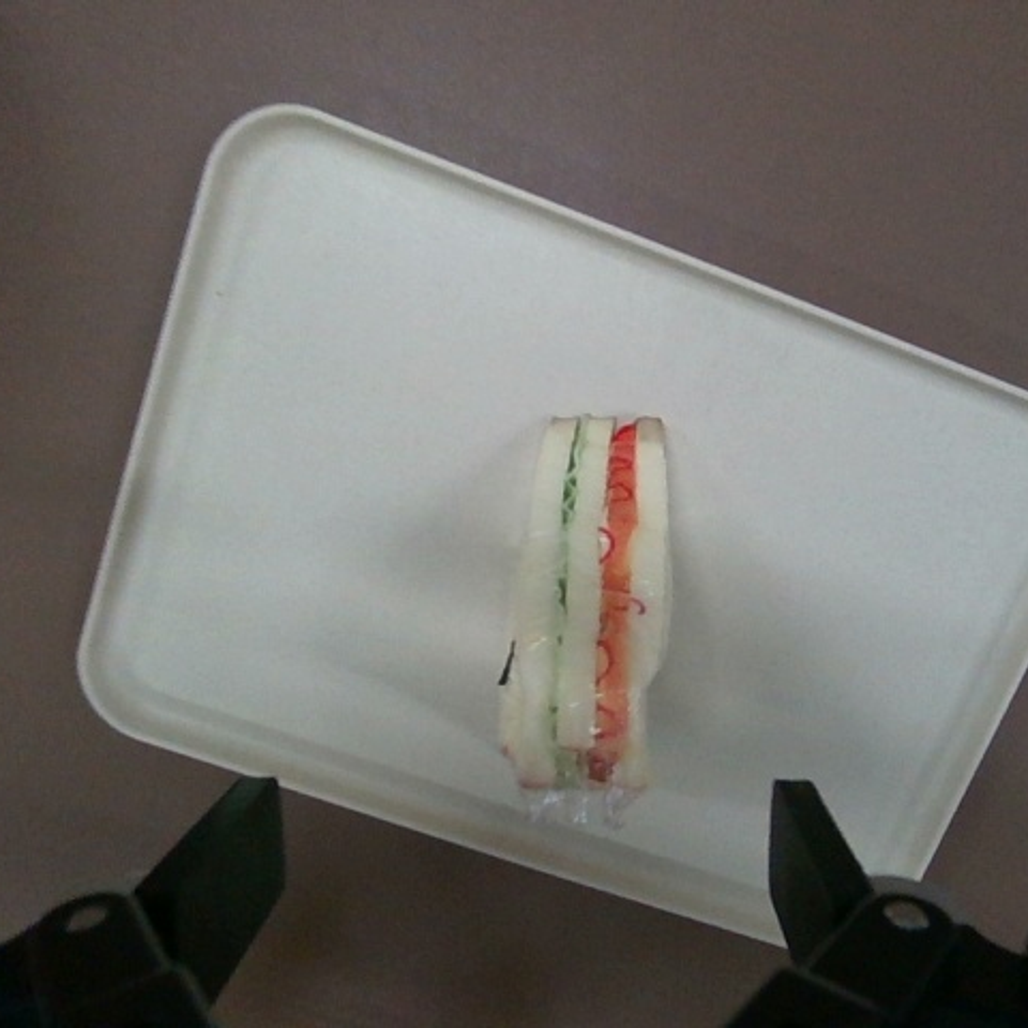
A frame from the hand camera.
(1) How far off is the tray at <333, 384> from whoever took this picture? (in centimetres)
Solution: 33.1 centimetres
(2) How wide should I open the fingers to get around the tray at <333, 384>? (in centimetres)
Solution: 26.9 centimetres
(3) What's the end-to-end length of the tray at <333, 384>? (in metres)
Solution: 0.383 metres
